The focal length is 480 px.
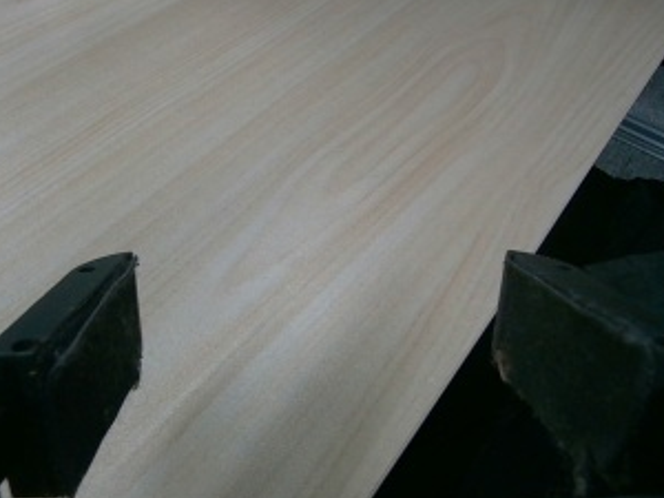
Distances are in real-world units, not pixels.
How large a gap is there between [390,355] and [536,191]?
3.47 inches

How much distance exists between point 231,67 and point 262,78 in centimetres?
1.4

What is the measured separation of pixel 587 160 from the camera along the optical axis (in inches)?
7.68

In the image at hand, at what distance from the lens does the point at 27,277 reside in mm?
135

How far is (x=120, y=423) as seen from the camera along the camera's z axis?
4.64 inches

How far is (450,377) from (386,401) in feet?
0.07

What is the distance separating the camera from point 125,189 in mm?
157

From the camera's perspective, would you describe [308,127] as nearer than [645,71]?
Yes

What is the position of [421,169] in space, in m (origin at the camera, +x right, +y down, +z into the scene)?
(0.032, -0.029, 0.181)

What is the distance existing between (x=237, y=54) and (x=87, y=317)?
0.16m

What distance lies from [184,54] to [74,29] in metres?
0.05

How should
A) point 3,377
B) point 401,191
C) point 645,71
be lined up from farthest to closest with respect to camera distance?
point 645,71 > point 401,191 > point 3,377

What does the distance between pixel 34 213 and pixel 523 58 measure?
21.4 cm

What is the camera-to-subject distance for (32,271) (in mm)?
136

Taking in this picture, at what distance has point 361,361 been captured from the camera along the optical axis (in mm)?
137

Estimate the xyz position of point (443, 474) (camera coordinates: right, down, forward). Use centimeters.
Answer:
(2.9, 6.0, 13.1)

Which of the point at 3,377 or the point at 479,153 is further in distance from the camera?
the point at 479,153

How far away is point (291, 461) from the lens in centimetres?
12.0

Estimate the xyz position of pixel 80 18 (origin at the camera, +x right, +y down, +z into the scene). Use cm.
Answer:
(-11.3, -10.4, 20.3)

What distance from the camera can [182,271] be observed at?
144mm

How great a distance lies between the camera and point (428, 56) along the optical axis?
219 mm

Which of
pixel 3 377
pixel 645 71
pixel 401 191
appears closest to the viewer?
pixel 3 377

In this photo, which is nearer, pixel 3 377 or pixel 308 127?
pixel 3 377
